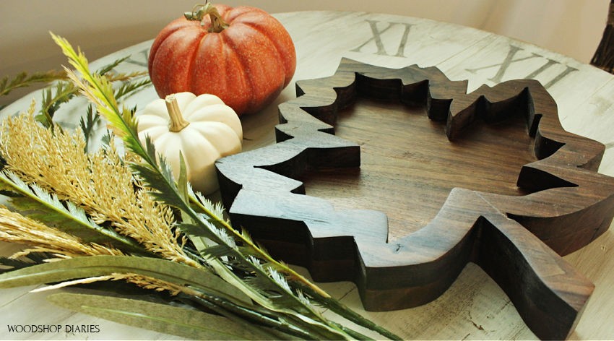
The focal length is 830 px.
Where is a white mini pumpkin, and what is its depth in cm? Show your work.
Location: (192, 134)
Endpoints: (148, 104), (226, 155)
Size in pixels = √((226 − 148)² + (155 − 104)²) = 93 px
Actual size ≈ 7.8 cm
Distance = focal length × actual size ÷ size in pixels = 830 × 7.8 ÷ 93 = 69.6 cm
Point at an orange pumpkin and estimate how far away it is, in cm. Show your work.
Location: (225, 56)
Endpoints: (149, 53), (295, 59)
Size in pixels = √((295 − 149)² + (59 − 53)²) = 146 px
Actual size ≈ 13.4 cm
Distance = focal length × actual size ÷ size in pixels = 830 × 13.4 ÷ 146 = 76.2 cm
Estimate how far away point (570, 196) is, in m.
0.614
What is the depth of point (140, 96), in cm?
84.4
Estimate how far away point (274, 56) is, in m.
0.779
